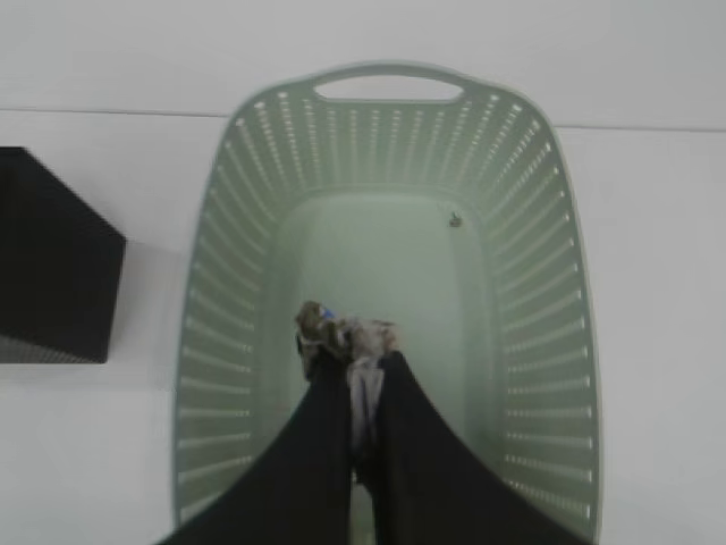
range to the grey-green basket at pixel [228, 261] (m) = 0.254
the pen holder at pixel [51, 261] distance from viewpoint (m) = 0.233
the point at [395, 468] depth from viewpoint (m) = 0.076
the point at [126, 313] depth (from camera) (m) = 0.300
the point at [396, 517] camera range (m) = 0.068
viewer distance to the point at [100, 91] (m) = 0.344
